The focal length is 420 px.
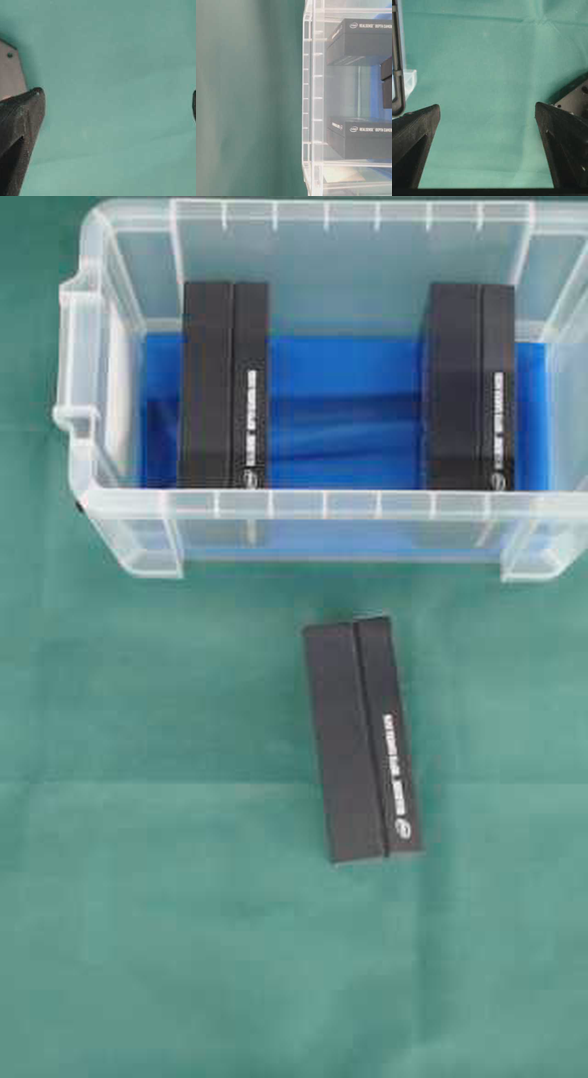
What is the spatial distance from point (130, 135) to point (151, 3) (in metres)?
0.15

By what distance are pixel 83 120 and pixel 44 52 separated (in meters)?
0.09

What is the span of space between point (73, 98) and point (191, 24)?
14.2 cm

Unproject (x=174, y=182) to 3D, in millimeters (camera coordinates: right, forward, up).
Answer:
(91, 496, -100)

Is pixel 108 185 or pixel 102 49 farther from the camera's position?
pixel 108 185

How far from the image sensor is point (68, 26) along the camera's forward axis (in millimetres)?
398

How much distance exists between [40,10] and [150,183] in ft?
0.78

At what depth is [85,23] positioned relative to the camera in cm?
39.9

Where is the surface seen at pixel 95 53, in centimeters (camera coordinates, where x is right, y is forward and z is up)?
(-0.3, 41.3, 4.4)

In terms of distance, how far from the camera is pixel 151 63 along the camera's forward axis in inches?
16.82

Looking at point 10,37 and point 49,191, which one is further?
point 49,191

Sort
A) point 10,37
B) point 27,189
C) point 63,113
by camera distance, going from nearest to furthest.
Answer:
point 10,37 < point 63,113 < point 27,189

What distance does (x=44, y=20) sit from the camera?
392mm

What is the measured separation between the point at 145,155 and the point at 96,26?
6.35 inches

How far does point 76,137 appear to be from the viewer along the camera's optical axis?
1.479ft

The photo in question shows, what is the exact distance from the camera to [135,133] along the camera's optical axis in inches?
18.10

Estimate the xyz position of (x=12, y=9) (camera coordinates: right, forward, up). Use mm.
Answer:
(-78, 384, 81)

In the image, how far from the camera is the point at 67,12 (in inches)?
15.45

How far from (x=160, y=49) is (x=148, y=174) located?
15.2 cm

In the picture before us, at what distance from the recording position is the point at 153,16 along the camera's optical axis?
1.334ft

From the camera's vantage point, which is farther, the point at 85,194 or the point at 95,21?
the point at 85,194

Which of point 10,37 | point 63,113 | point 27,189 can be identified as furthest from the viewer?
point 27,189

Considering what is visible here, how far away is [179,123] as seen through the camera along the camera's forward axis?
462mm
